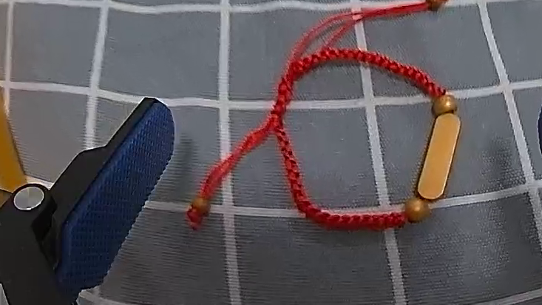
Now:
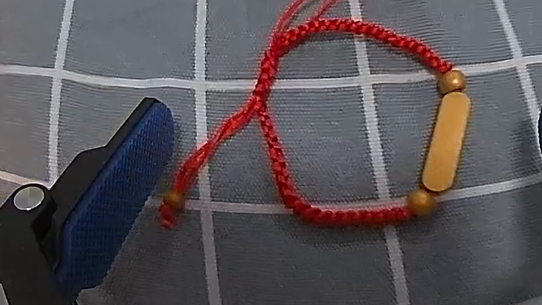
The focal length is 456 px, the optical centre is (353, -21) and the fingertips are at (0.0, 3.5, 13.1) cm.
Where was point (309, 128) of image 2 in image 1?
[320, 143]
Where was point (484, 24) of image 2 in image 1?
[475, 53]
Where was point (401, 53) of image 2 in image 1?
[401, 79]
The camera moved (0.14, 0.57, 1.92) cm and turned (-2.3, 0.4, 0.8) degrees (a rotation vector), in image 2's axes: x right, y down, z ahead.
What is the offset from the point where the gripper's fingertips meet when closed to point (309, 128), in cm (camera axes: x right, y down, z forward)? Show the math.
In image 1: (320, 143)
Lens distortion: small
Corrected for the turn = (320, 143) rotated by (2.3, -0.4, -0.8) degrees = (319, 123)
Disparity in x = 319 - 309 = 10 px
Pixels from centre = 319 - 353 = -34 px
Depth = (focal length · move right - pixels from centre · move ahead) / disparity = (456 · 0.14 - (-34) · 1.92) / 10 = (63.84 - (-65.28)) / 10 = 129.12 / 10 = 12.9 cm
Right of the camera ≈ -1.3 cm
Down from the camera ≈ 4.4 cm
From the fingertips = (right, down, depth) - fingertips = (-1.3, 4.4, 12.9) - (0.0, 3.5, 13.1) = (-1.3, 0.9, -0.2) cm
Is that point where the fingertips would close? yes
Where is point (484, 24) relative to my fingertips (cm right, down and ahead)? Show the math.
In image 1: (475, 53)
Lens distortion: small
Corrected for the turn = (475, 53) rotated by (2.3, -0.4, -0.8) degrees = (472, 33)
Disparity in x = 472 - 484 = -12 px
Pixels from centre = 472 - 353 = 119 px
Depth = (focal length · move right - pixels from centre · move ahead) / disparity = (456 · 0.14 - 119 · 1.92) / (-12) = (63.84 - 228.48) / (-12) = -164.64 / (-12) = 13.7 cm
Right of the camera ≈ 4.1 cm
Down from the camera ≈ 1.4 cm
From the fingertips = (right, down, depth) - fingertips = (4.1, 1.4, 13.7) - (0.0, 3.5, 13.1) = (4.1, -2.1, 0.6) cm
Is that point where the fingertips would close? no
